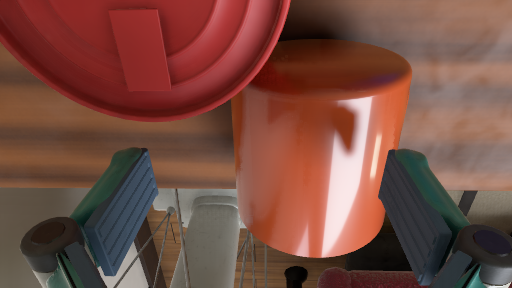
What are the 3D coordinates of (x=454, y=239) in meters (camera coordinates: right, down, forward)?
(0.059, 0.028, 0.095)

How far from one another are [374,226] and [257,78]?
0.110 meters

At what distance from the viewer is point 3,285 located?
2.228ft

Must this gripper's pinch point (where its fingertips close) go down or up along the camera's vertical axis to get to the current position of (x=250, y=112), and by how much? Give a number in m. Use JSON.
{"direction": "up", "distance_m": 0.027}

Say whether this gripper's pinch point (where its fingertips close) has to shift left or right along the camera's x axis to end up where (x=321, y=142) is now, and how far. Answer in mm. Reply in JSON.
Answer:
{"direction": "right", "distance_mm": 25}

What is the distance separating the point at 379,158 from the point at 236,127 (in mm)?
75

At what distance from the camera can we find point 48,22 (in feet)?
0.302

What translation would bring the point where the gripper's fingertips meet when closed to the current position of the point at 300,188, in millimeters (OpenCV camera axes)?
(18, 11, 24)

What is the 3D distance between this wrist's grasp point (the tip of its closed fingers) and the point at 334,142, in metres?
0.035

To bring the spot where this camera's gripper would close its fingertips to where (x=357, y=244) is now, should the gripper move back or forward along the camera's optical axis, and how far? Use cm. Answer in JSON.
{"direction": "forward", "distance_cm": 4.7}

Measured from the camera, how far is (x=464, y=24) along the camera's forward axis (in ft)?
0.675

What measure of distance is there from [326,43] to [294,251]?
12.6 centimetres

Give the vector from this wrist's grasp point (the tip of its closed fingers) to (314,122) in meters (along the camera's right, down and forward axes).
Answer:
(0.021, -0.021, 0.004)

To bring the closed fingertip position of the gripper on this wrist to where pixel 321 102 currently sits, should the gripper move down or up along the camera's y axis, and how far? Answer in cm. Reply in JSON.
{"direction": "up", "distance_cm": 2.9}

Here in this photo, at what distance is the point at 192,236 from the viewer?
0.907 m

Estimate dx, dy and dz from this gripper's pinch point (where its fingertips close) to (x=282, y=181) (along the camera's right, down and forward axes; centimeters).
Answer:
(0.9, 0.7, 2.6)

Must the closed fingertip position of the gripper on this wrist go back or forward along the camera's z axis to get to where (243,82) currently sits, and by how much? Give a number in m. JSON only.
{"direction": "back", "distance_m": 0.041}

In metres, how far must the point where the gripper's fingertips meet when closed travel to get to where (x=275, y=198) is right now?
0.038

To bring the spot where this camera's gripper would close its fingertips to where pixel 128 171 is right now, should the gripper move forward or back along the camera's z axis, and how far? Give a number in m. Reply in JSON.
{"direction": "back", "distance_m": 0.018}

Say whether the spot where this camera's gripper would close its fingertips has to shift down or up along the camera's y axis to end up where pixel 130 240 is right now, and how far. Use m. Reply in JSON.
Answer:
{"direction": "down", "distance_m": 0.024}
